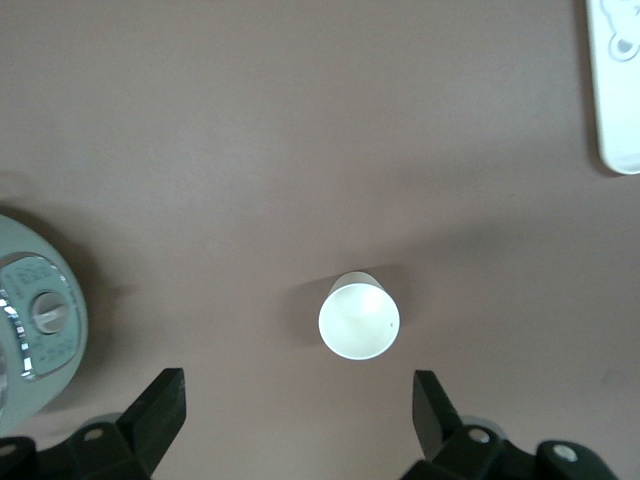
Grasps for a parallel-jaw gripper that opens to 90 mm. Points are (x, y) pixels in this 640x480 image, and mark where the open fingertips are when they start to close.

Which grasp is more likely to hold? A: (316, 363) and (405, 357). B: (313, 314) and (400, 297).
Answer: B

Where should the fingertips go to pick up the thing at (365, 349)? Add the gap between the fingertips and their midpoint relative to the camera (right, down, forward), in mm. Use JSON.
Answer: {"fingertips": [[314, 320], [402, 301]], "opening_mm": 90, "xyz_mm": [35, 67, 388]}

